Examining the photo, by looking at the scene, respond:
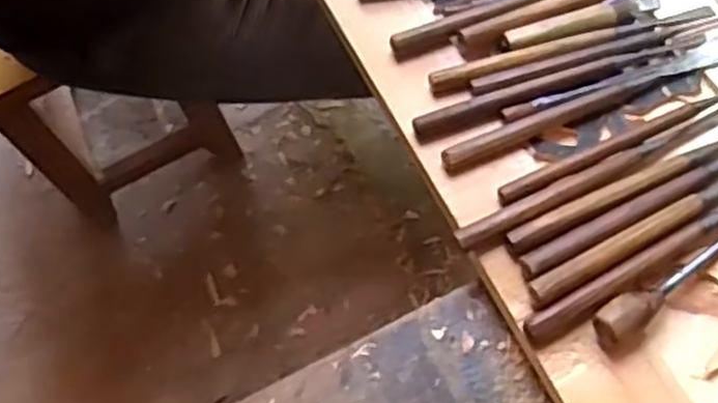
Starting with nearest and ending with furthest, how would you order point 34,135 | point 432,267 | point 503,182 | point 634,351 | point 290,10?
point 634,351
point 503,182
point 290,10
point 34,135
point 432,267

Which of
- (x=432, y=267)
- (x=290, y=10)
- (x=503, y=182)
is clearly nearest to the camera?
(x=503, y=182)

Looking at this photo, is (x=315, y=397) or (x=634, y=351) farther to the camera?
(x=315, y=397)

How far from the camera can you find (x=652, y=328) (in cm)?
55.9

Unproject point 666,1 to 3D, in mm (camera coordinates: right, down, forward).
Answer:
(270, -175, 674)

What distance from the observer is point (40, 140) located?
3.603 ft

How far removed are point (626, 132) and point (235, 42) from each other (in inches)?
16.35

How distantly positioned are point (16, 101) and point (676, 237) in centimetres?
78.6

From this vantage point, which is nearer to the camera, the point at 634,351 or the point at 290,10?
the point at 634,351

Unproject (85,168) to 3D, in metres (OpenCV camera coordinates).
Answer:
(-0.395, -0.050, 1.213)

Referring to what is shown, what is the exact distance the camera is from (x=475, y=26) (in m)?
0.666

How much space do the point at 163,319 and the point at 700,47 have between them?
2.882 feet

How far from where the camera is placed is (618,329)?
53.2cm

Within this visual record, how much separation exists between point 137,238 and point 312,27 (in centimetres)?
57.4

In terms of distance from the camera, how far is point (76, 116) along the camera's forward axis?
4.446 ft

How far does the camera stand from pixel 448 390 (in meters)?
0.597

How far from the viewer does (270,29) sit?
845mm

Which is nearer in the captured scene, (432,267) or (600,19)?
(600,19)

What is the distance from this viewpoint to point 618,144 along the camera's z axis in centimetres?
61.4

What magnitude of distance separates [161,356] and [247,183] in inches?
11.34

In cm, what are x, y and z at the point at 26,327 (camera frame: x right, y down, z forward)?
(-49.5, 18.7, 128.0)

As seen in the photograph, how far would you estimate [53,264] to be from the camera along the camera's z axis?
130.8cm

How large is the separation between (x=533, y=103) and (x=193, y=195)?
2.599 ft
